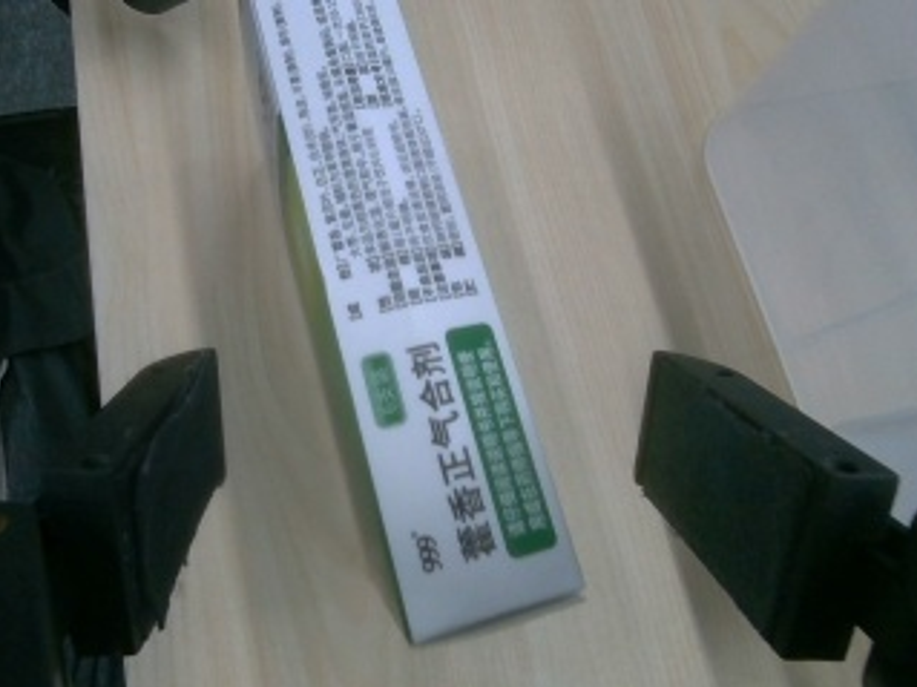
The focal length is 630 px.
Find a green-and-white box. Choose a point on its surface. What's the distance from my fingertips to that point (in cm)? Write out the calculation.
Where the fingertips would meet: at (422, 381), depth ~ 11.2 cm
Green-and-white box: at (375, 214), depth ~ 10.0 cm
Ahead = object depth - fingertip depth = 10.0 - 11.2 = -1.2 cm
Right of the fingertips ~ -0.8 cm
Down from the fingertips ~ -2.7 cm
Total distance = sqrt(ahead**2 + right**2 + down**2) = sqrt((-1.2)**2 + (-0.8)**2 + (-2.7)**2) = 3.1 cm
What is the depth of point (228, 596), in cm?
17.4
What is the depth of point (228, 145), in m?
0.212
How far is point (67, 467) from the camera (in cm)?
6.6
